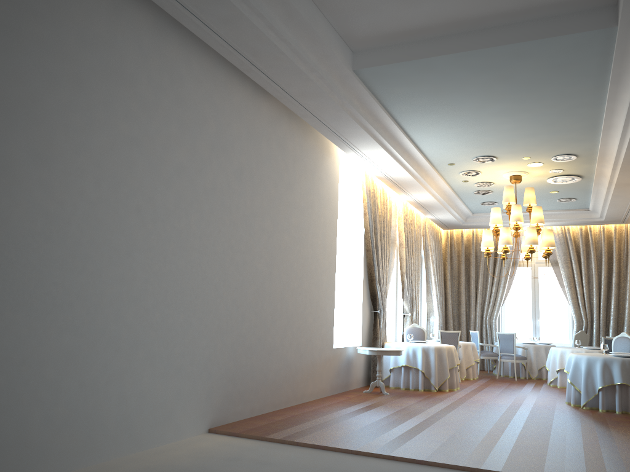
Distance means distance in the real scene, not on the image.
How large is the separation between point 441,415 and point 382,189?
532 cm

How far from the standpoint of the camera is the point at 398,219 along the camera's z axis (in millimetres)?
12776

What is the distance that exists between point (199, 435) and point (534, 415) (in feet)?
15.7

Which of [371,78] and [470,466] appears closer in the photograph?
[470,466]

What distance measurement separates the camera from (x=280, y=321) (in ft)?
24.6

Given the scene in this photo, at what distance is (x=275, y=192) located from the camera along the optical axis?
7469 mm

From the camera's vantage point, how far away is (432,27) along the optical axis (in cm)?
619

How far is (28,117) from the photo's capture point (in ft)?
13.3

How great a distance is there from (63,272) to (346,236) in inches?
278

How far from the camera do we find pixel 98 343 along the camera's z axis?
459 centimetres

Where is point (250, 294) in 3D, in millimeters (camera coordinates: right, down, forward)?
(-810, 725, 6805)

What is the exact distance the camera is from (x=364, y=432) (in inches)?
241

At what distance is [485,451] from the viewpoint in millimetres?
5418

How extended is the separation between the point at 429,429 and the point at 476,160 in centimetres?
559

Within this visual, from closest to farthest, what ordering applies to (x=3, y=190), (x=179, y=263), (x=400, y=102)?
(x=3, y=190), (x=179, y=263), (x=400, y=102)

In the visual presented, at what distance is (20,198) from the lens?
3.98 m

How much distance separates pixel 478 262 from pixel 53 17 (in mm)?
13905

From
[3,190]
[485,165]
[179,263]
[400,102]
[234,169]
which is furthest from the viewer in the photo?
[485,165]

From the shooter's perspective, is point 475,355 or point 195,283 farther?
point 475,355

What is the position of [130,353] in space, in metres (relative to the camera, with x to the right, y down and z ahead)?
(-1.67, 1.06, 4.93)

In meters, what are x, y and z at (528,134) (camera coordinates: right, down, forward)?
(3.46, -1.64, 8.82)

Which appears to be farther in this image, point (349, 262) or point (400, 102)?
point (349, 262)

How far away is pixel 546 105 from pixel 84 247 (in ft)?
20.7
